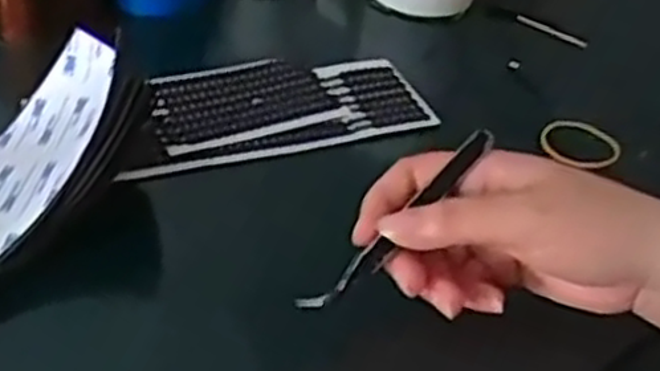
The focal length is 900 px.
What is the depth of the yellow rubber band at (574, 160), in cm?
60.2
